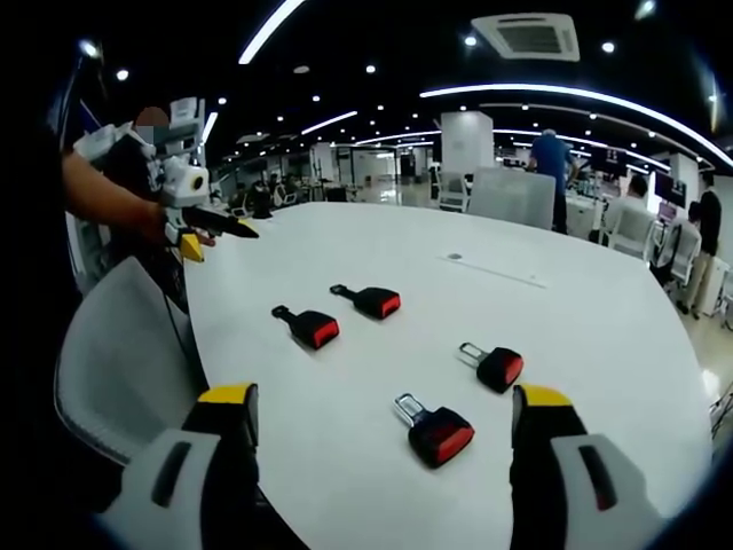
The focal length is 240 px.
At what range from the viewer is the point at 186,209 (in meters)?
0.288

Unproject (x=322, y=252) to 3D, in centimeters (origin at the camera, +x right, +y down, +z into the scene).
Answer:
(-15.8, -8.5, 70.8)

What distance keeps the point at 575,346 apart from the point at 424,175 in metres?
6.056

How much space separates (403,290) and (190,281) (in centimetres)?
63.3

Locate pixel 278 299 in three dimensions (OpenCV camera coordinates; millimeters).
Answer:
(-194, 38, 460)

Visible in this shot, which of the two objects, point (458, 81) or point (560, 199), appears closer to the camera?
point (560, 199)

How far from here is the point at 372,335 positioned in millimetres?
350

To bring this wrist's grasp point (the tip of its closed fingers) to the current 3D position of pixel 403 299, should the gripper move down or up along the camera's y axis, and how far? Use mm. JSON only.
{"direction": "up", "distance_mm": 28}

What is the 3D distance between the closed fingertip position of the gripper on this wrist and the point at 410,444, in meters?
0.116

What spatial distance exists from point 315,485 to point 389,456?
75 millimetres

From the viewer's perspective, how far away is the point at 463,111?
4.066 metres

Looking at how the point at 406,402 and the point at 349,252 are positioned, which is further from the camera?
the point at 349,252

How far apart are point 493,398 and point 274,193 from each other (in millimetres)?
6248

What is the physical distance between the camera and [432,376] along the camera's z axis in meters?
0.270

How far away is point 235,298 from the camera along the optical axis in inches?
18.65

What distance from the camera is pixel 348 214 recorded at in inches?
48.92

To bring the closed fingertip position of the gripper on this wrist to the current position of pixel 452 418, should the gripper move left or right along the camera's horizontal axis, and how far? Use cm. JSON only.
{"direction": "right", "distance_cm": 6.7}

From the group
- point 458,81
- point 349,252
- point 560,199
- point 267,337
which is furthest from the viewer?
point 458,81

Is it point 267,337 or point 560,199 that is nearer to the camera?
point 267,337

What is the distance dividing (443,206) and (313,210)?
204.9cm

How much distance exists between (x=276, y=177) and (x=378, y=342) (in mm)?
6478

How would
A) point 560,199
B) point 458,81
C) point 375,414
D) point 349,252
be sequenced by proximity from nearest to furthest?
point 375,414, point 349,252, point 560,199, point 458,81

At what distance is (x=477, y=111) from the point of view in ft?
12.931

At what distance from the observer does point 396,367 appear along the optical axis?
28.9 cm

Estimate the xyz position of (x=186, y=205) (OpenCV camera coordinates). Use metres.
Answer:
(-0.299, -0.119, 0.282)

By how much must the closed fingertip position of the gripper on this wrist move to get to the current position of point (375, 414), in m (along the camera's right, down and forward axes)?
(-0.004, 0.078, 0.102)

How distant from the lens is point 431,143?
5.402 m
